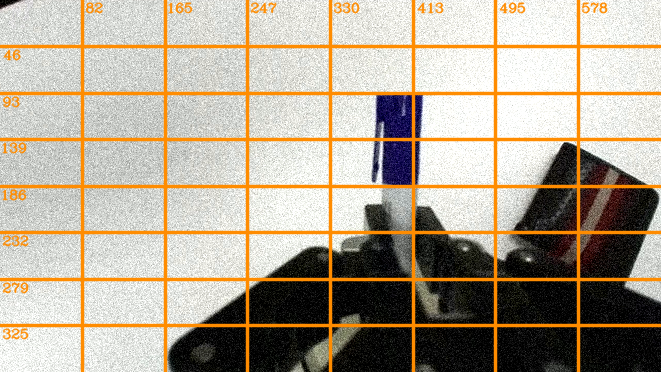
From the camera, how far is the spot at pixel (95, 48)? About 348 millimetres from the camera.
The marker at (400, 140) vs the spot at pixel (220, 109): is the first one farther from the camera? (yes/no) no
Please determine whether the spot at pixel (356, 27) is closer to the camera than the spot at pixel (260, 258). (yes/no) no
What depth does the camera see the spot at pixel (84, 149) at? About 317 millimetres.
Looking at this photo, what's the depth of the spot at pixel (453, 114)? Close to 360 millimetres.
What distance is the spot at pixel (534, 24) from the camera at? That's 404 millimetres.
